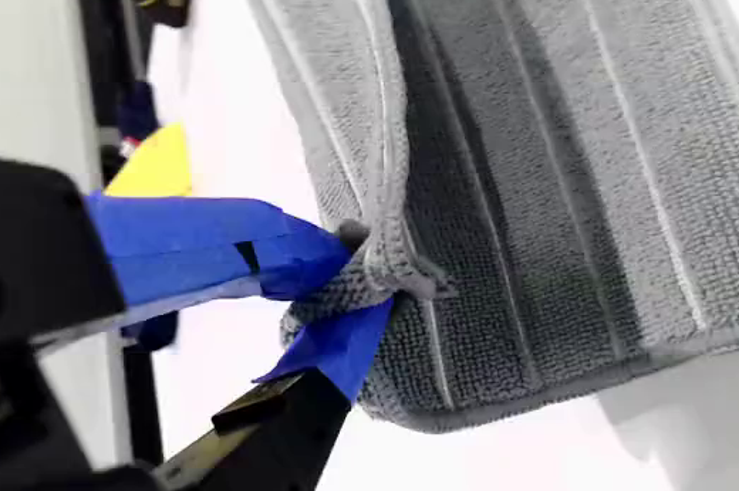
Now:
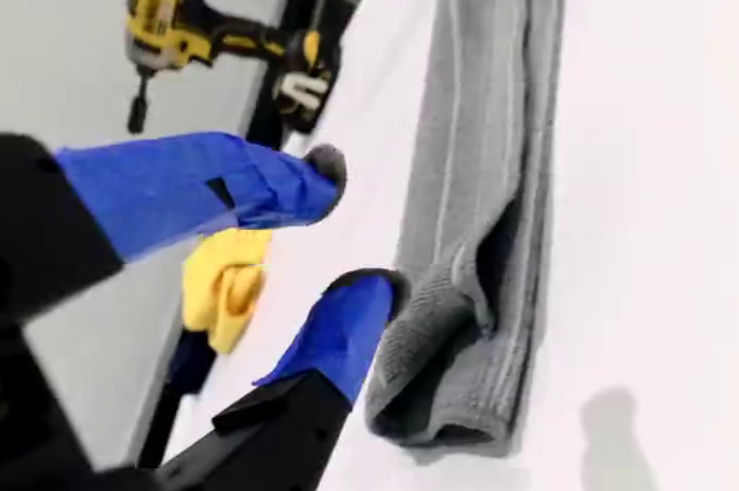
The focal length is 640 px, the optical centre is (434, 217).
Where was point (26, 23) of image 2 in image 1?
out of view
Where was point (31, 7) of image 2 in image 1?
out of view
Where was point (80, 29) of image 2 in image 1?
out of view
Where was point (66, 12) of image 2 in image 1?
out of view
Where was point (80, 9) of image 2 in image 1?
out of view
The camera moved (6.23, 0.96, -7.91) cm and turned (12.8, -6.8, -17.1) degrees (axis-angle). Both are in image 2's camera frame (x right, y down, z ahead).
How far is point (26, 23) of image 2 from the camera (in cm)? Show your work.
Same point in image 1: out of view, so can't triangulate
Depth ≈ 84.4 cm
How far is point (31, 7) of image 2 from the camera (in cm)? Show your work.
Same point in image 1: out of view, so can't triangulate
Depth ≈ 84.7 cm
